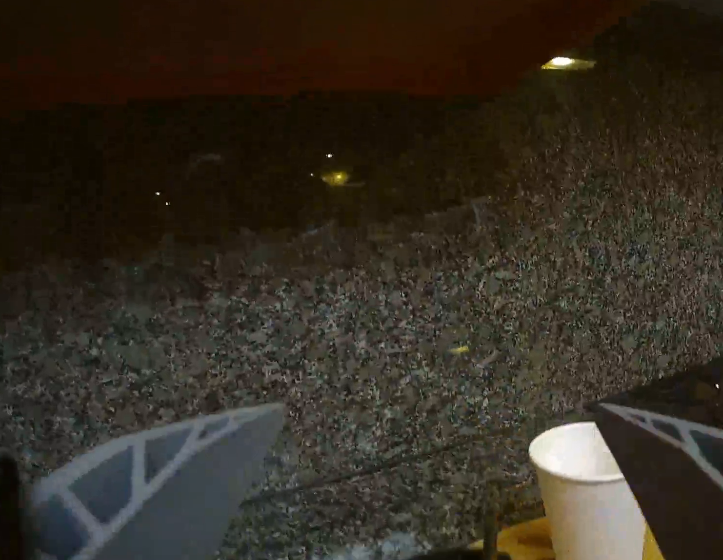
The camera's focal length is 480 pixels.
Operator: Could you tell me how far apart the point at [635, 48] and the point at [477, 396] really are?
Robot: Approx. 23.5 inches.
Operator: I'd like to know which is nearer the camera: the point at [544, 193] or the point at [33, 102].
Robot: The point at [33, 102].
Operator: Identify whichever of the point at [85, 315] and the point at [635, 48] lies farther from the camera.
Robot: The point at [635, 48].
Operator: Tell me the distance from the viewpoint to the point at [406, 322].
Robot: Approx. 22.8 inches.
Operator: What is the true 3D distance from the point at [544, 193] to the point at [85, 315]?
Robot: Approx. 22.6 inches.
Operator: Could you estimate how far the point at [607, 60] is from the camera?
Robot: Approx. 25.5 inches.
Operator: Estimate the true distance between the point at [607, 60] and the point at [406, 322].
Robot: Approx. 19.8 inches.
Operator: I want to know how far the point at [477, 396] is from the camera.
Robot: Approx. 23.9 inches.
